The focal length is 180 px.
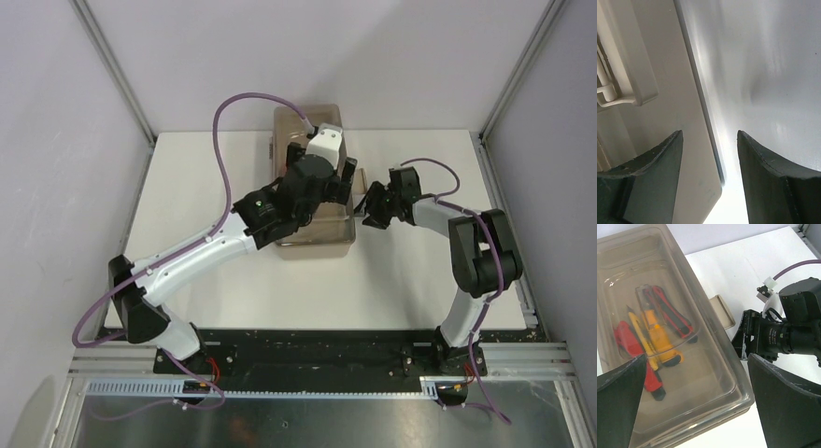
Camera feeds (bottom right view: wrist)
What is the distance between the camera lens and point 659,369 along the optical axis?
1.036 ft

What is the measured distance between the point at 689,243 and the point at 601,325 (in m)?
0.409

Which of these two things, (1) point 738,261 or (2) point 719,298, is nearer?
(2) point 719,298

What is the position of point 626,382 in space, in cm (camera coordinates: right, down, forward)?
(-5.0, 2.8, 10.7)

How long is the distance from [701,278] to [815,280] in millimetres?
386

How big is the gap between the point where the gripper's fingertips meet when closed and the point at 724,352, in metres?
0.155

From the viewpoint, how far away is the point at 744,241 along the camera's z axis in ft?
2.152

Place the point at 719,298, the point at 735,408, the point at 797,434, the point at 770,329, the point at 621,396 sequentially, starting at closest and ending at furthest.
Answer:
the point at 797,434, the point at 621,396, the point at 735,408, the point at 770,329, the point at 719,298

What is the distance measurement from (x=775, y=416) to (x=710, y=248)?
63.9 cm

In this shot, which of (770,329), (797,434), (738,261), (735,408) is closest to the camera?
(797,434)

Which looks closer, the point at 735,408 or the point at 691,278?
the point at 735,408

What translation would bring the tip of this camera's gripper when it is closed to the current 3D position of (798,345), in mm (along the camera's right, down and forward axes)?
(149, -3, 140)

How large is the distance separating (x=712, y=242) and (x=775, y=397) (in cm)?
63.0

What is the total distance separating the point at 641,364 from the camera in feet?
0.439

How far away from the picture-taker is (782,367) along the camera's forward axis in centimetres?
47.1

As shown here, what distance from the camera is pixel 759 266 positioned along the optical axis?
0.610 m

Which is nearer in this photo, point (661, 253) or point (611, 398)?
point (611, 398)

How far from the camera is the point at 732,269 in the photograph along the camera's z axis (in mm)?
600

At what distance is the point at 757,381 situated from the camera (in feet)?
0.420

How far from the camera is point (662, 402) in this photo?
0.968ft

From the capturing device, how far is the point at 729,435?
405 millimetres

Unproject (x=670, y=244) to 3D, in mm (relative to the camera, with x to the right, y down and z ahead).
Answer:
(-83, -194, 380)

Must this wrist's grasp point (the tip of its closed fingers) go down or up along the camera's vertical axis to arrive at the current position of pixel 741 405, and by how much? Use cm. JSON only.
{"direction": "down", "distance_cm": 8.7}

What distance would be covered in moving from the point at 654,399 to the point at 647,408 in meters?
0.017

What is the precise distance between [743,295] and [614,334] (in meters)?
0.379

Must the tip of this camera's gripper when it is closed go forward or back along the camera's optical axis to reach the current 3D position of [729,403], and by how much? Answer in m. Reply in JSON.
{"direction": "forward", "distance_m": 0.128}

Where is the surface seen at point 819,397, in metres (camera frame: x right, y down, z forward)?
(0.039, 0.022, 0.065)
